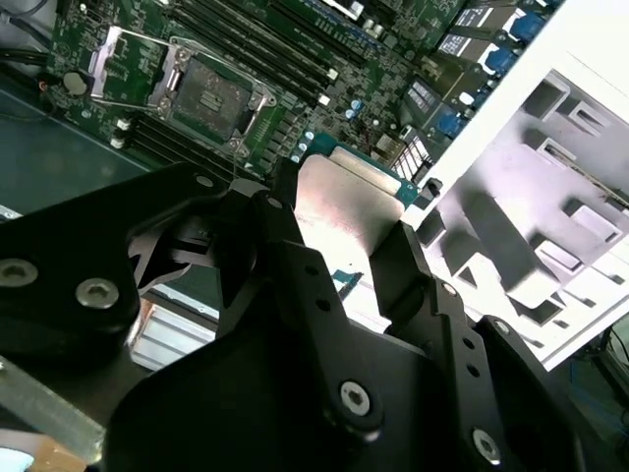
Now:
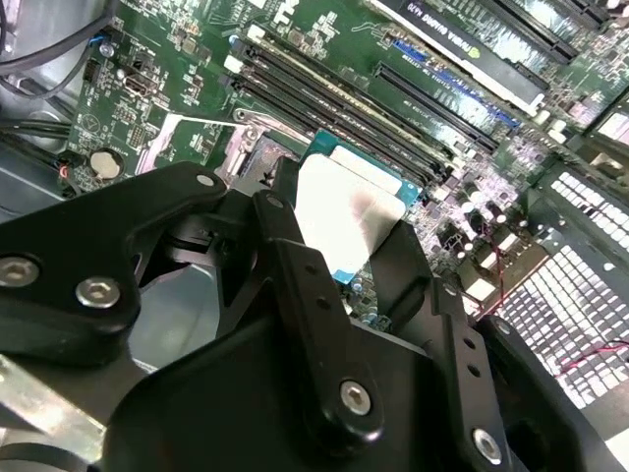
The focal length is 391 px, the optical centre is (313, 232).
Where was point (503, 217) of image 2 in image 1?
[377, 121]
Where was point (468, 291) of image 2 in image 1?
hidden
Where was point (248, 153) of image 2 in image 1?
[182, 73]
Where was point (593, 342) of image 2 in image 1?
hidden
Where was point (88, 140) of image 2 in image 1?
[62, 64]
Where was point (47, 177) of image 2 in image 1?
[32, 97]
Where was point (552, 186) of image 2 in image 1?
[408, 93]
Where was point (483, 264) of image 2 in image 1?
hidden
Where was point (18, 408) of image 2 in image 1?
on the gripper
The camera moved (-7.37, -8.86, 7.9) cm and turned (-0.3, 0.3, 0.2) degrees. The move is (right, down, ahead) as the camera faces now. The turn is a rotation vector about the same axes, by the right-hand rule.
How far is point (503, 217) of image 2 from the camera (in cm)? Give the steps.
Match in image 1: (377, 121)
Lens distortion: small
Corrected for the turn = (377, 121) rotated by (0.3, -0.3, -0.2) degrees = (375, 119)
Shift in x = 375 - 503 = -128 px
Pixels from centre = 375 - 313 = 62 px
Depth = (focal length × move right - pixels from centre × move ahead) / shift = (391 × (-7.37) - 62 × 7.9) / (-128) = (-2881.67 - 489.8) / (-128) = -3371.47 / (-128) = 26.3 cm
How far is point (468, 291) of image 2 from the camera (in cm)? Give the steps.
Match in image 1: hidden, so can't triangulate
Depth by eye ≈ 27.1 cm
